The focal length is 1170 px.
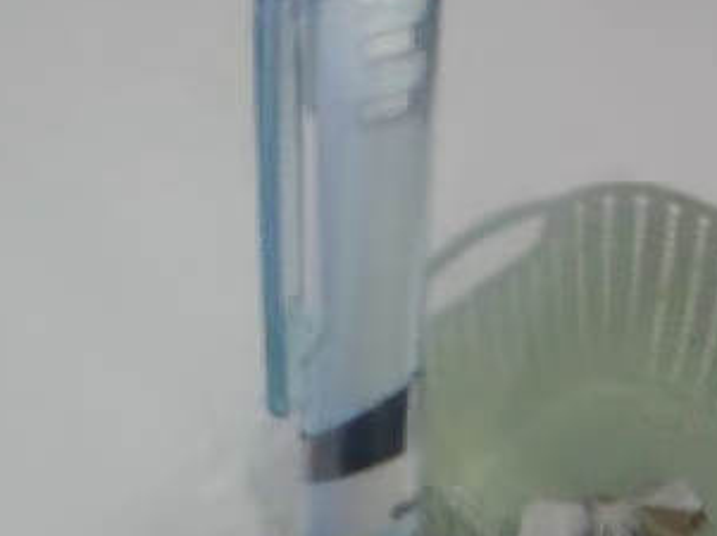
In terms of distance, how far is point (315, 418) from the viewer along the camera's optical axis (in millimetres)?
104

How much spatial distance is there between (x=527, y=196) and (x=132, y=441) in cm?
22.3

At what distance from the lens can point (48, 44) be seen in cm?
70.7

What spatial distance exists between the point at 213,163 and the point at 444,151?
12.0cm

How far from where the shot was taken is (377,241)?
0.099 metres

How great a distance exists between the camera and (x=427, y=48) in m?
0.097

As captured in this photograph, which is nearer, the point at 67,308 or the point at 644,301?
the point at 644,301

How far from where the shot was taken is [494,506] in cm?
44.3

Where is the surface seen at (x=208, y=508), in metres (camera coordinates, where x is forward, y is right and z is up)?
(0.459, -0.060, -0.096)

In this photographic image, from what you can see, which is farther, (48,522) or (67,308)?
(67,308)

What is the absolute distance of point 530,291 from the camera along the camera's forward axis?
445mm

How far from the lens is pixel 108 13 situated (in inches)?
28.58

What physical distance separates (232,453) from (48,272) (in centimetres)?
15.1

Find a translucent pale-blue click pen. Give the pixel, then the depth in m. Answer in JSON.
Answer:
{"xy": [348, 315], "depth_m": 0.101}

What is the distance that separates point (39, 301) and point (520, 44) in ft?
0.982

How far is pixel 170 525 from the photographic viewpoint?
0.455 meters

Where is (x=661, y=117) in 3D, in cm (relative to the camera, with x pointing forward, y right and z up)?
(60.3, 15.3, 7.5)

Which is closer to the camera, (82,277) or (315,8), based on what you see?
(315,8)
